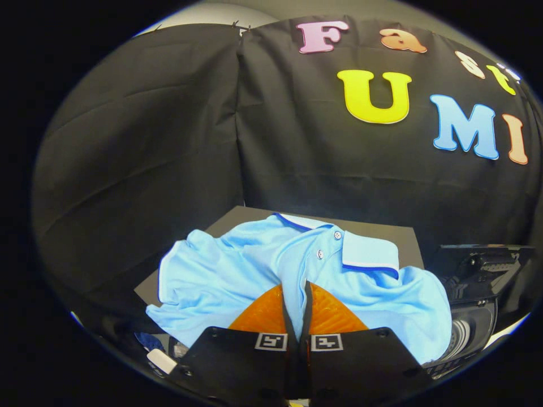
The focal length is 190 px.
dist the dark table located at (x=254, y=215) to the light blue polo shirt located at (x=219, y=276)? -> It comes to 19.9 centimetres.
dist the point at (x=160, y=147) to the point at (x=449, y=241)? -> It comes to 135.5 centimetres.
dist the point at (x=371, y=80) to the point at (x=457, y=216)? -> It comes to 81.1 centimetres.
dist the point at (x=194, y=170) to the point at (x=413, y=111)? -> It comes to 94.7 centimetres.
